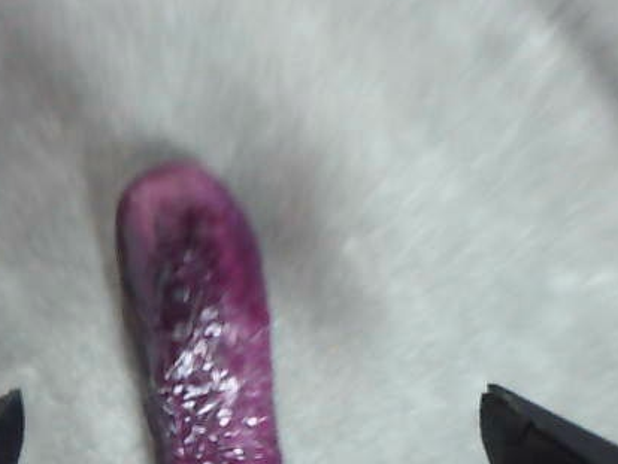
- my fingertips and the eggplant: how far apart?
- 6.9 centimetres.
